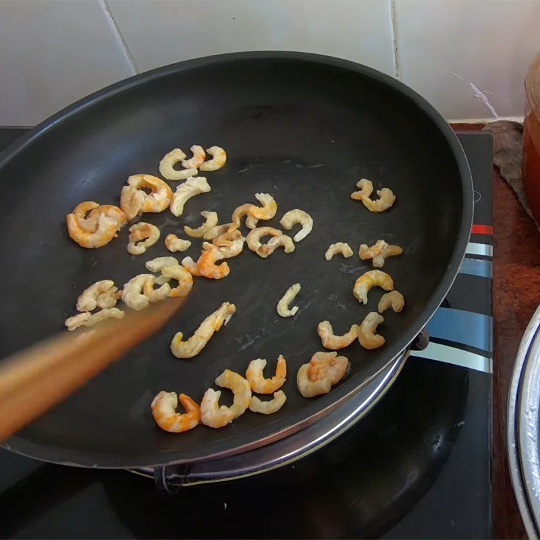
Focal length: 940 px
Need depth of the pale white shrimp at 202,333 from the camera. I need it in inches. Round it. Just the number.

22

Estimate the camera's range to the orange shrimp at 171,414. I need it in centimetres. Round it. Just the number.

52

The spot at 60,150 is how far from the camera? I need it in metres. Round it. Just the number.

0.65

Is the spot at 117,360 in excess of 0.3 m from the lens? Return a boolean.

true

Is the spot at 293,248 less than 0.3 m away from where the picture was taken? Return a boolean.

false

